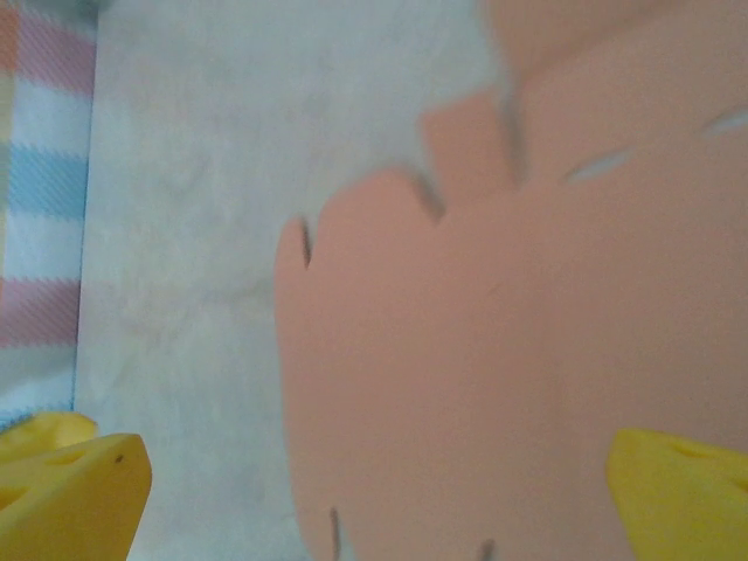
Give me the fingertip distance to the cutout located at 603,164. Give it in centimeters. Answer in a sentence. The gap between the jaw tips and the cutout located at 603,164 is about 14.3 cm.
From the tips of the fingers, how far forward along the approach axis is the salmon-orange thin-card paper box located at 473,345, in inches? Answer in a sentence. The forward distance from the fingertips along the gripper's pointing direction to the salmon-orange thin-card paper box located at 473,345 is 4.1 in.
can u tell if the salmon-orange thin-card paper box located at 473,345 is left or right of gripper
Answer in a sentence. Aligning the TCP with the salmon-orange thin-card paper box located at 473,345 requires a shift to the right.
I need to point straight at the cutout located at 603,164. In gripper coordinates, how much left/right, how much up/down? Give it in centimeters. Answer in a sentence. Aligning the claw with the cutout located at 603,164 in the end effector's frame takes 8.7 cm right and 3.6 cm up.
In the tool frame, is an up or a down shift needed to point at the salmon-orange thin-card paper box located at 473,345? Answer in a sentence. In the end effector's frame, pointing straight at the salmon-orange thin-card paper box located at 473,345 requires the gripper to move down.
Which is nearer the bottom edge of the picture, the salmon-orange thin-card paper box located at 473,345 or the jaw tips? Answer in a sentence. The jaw tips are nearer the bottom of the picture than the salmon-orange thin-card paper box located at 473,345.
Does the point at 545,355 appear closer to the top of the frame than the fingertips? Yes.
